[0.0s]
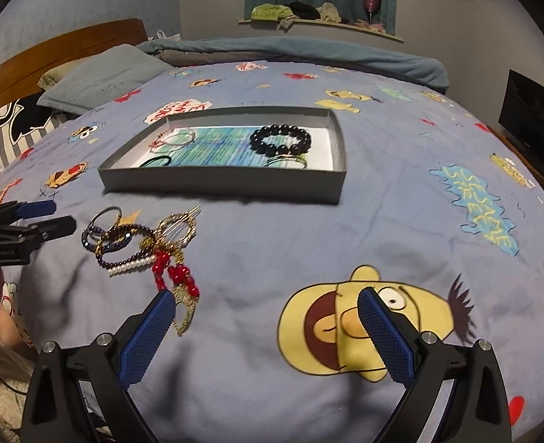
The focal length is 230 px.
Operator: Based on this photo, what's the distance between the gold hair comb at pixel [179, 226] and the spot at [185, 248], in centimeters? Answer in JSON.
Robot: {"value_cm": 2.6}
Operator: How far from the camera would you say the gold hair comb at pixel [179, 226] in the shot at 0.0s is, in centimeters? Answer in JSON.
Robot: {"value_cm": 19.4}
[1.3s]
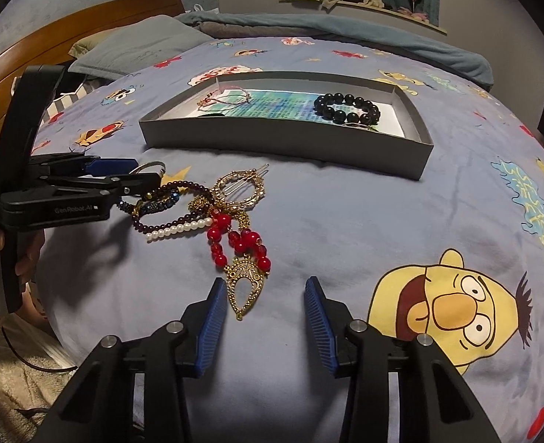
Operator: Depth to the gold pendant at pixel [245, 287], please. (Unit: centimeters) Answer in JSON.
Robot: {"value_cm": 12.8}
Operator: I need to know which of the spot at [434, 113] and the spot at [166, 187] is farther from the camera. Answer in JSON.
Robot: {"value": "spot at [434, 113]"}
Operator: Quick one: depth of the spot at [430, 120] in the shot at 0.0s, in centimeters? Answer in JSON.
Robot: {"value_cm": 42.3}
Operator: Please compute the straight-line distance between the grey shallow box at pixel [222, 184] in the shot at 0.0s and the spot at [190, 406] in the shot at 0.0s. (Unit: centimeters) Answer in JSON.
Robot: {"value_cm": 18.7}
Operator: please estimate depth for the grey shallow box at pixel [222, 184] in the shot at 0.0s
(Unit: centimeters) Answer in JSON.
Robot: {"value_cm": 20.9}
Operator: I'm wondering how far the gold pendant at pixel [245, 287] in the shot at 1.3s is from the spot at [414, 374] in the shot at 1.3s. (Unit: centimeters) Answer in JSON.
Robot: {"value_cm": 10.0}
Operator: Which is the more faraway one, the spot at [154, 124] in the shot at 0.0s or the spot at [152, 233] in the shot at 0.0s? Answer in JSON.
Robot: {"value": "spot at [154, 124] in the shot at 0.0s"}
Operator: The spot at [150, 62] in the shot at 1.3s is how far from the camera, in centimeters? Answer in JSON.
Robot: {"value_cm": 61.0}
